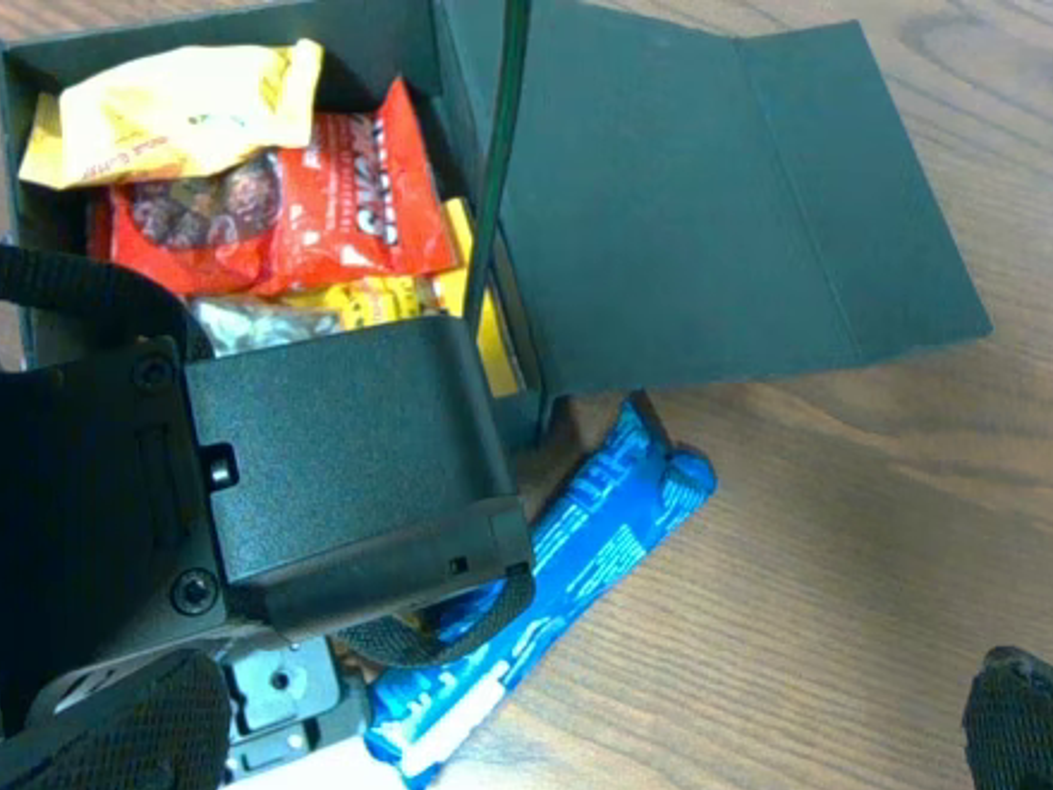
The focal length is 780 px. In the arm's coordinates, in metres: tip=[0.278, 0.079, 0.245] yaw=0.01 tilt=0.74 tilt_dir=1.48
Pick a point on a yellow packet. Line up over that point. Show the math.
Yellow packet: at (171, 118)
Where the gripper would land: (536, 682)
Offset right in the image: about -0.156 m
Offset up in the image: about 0.217 m
Image right, in the arm's axes = (cos(yaw), sin(yaw)) = (cos(0.01), sin(0.01)) = (1.000, 0.010)
Image up, in the arm's axes = (-sin(yaw), cos(yaw)) = (-0.010, 1.000)
Move = offset right * image right + offset up * image up = -0.156 * (1.000, 0.010) + 0.217 * (-0.010, 1.000) = (-0.158, 0.215) m
New position = tip + move = (0.278, 0.079) + (-0.158, 0.215) = (0.120, 0.294) m
Length of the move = sqrt((-0.158)^2 + 0.215^2) = 0.267 m
Lined up before the move (within 0.02 m)? 0.267 >= 0.02, so no
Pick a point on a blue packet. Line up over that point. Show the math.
Blue packet: at (644, 482)
Where the gripper would land: (536, 682)
Offset right in the image: about 0.042 m
Offset up in the image: about 0.080 m
Image right, in the arm's axes = (cos(yaw), sin(yaw)) = (cos(0.01), sin(0.01)) = (1.000, 0.010)
Image up, in the arm's axes = (-sin(yaw), cos(yaw)) = (-0.010, 1.000)
Move = offset right * image right + offset up * image up = 0.042 * (1.000, 0.010) + 0.080 * (-0.010, 1.000) = (0.041, 0.080) m
New position = tip + move = (0.278, 0.079) + (0.041, 0.080) = (0.319, 0.159) m
Length of the move = sqrt(0.041^2 + 0.080^2) = 0.090 m
Lined up before the move (within 0.02 m)? 0.090 >= 0.02, so no
